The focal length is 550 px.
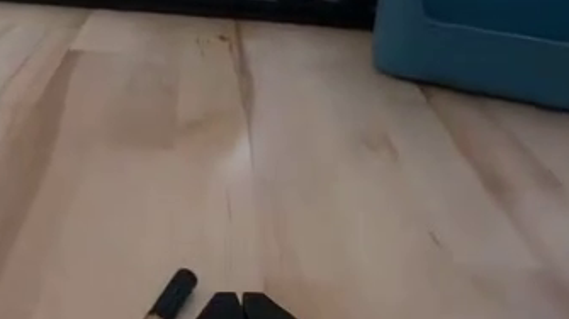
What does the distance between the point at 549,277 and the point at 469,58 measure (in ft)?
0.683

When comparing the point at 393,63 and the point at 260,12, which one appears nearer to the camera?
the point at 393,63

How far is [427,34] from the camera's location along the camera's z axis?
0.436 metres

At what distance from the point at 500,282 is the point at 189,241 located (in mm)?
141

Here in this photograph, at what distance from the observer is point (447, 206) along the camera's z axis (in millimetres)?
314

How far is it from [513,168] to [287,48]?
22.0 cm

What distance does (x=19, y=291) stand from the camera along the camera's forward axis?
0.661 feet

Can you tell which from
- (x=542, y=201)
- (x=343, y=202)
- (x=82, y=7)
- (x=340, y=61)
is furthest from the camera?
(x=82, y=7)

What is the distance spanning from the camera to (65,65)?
0.402 meters

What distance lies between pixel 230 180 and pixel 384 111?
0.516 feet

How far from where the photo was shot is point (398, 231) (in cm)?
28.5

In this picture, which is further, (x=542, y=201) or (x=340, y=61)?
(x=340, y=61)

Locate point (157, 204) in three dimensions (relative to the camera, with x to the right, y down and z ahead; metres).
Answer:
(-0.063, 0.022, 0.268)

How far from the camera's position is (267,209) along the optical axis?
0.282 m

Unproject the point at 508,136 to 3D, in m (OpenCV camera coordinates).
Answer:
(0.148, -0.014, 0.406)

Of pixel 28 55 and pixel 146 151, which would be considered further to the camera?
pixel 28 55

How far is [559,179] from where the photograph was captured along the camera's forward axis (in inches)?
14.31

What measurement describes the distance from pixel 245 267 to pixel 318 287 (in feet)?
0.106

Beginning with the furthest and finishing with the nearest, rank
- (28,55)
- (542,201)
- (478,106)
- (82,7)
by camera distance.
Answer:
(82,7) → (478,106) → (28,55) → (542,201)

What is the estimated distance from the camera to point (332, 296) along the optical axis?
234mm

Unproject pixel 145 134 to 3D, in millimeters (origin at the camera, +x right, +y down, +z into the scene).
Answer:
(-85, -15, 330)

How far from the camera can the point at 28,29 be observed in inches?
17.92

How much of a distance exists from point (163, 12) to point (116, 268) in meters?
0.374
